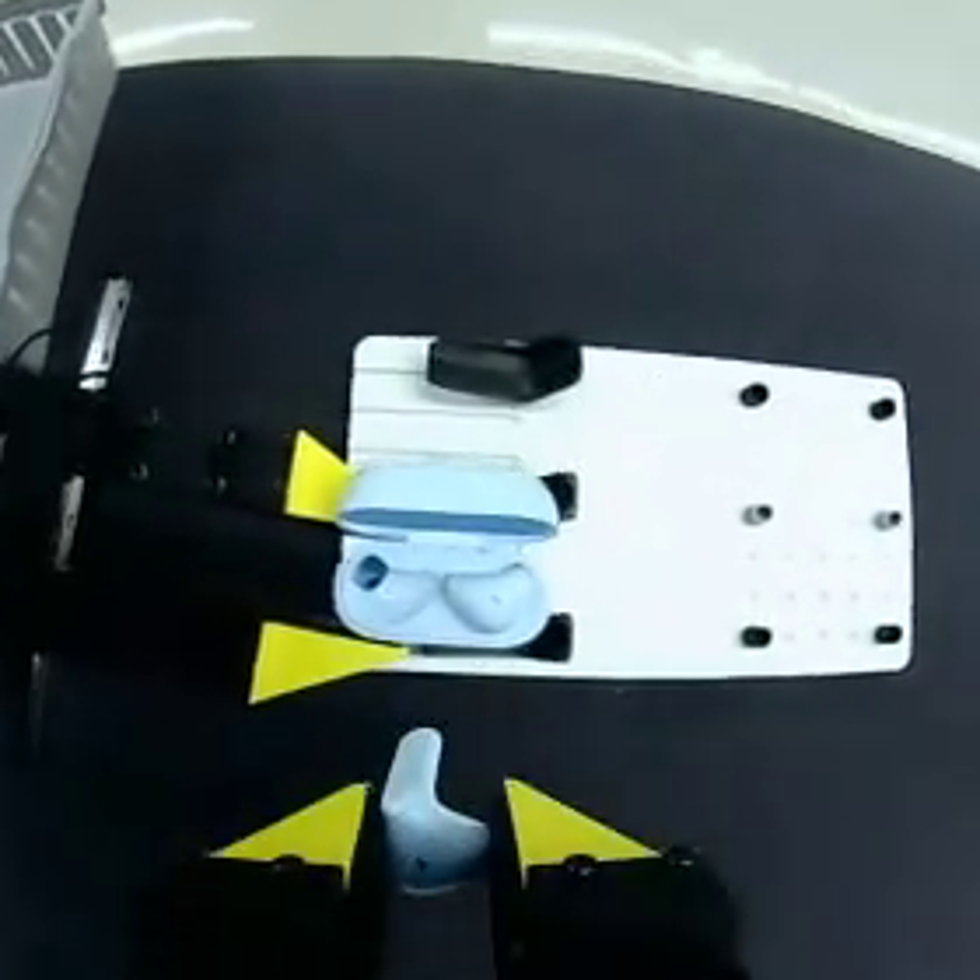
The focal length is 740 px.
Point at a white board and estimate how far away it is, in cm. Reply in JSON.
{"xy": [670, 568], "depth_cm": 34.3}
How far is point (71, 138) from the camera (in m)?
0.331
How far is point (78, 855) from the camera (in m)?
0.321
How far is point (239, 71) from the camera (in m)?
0.373
